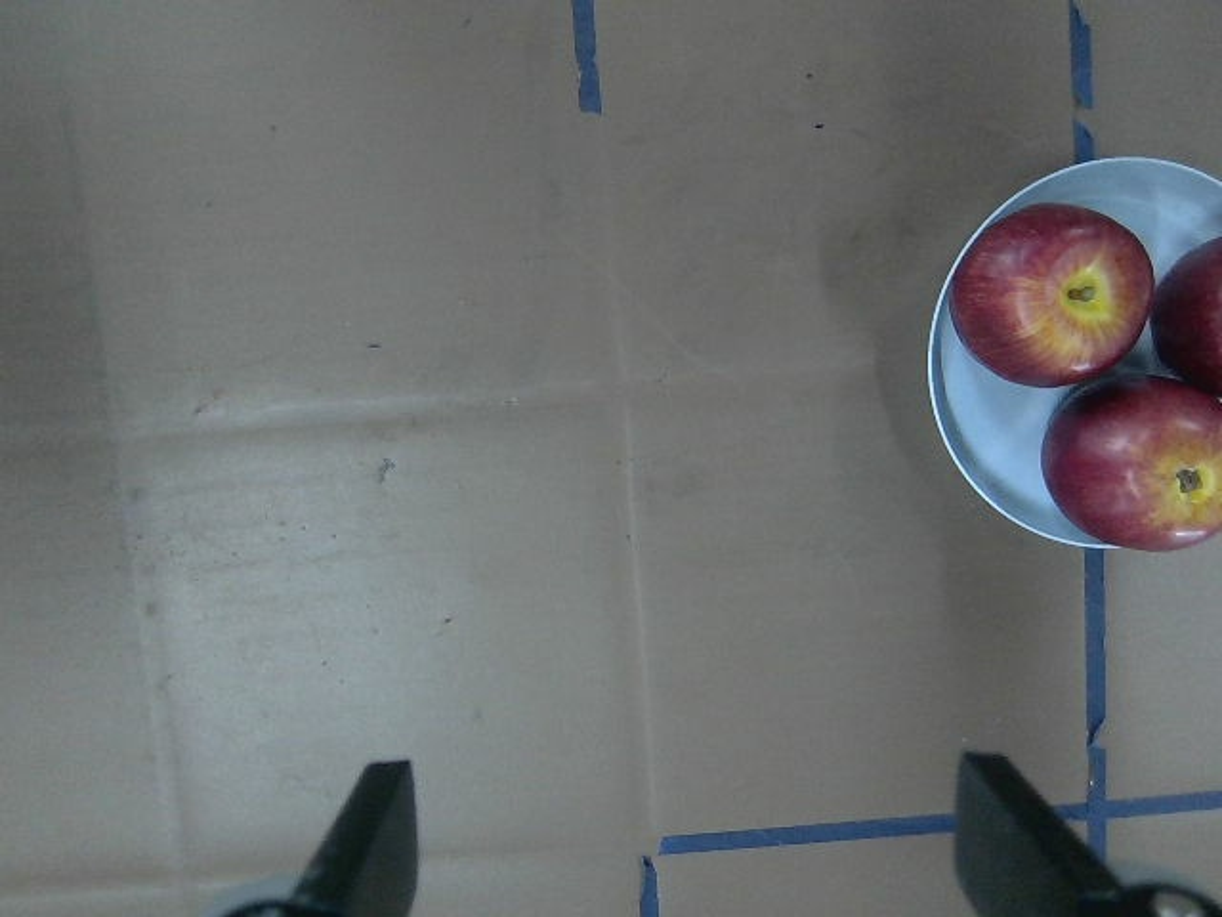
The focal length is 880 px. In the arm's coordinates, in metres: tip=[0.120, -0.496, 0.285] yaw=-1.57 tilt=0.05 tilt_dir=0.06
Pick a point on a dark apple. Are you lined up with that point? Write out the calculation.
Dark apple: at (1186, 316)
Going straight down, the gripper lands at: (644, 551)
Offset right in the image ~ 0.237 m
Offset up in the image ~ 0.107 m
Image right, in the arm's axes = (cos(yaw), sin(yaw)) = (cos(-1.57), sin(-1.57)) = (0.001, -1.000)
Image up, in the arm's axes = (-sin(yaw), cos(yaw)) = (1.000, 0.001)
Move = offset right * image right + offset up * image up = 0.237 * (0.001, -1.000) + 0.107 * (1.000, 0.001) = (0.107, -0.237) m
Goal = tip + move = (0.120, -0.496) + (0.107, -0.237) = (0.227, -0.733) m
Distance to move = sqrt(0.107**2 + (-0.237)**2) = 0.260 m
Lined up (within 0.02 m)? 0.260 >= 0.02, so no
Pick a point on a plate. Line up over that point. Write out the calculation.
Plate: at (990, 419)
Going straight down, the gripper lands at: (644, 551)
Offset right in the image ~ 0.166 m
Offset up in the image ~ 0.063 m
Image right, in the arm's axes = (cos(yaw), sin(yaw)) = (cos(-1.57), sin(-1.57)) = (0.001, -1.000)
Image up, in the arm's axes = (-sin(yaw), cos(yaw)) = (1.000, 0.001)
Move = offset right * image right + offset up * image up = 0.166 * (0.001, -1.000) + 0.063 * (1.000, 0.001) = (0.063, -0.166) m
Goal = tip + move = (0.120, -0.496) + (0.063, -0.166) = (0.183, -0.662) m
Distance to move = sqrt(0.063**2 + (-0.166)**2) = 0.178 m
Lined up before the move (within 0.02 m)? 0.178 >= 0.02, so no
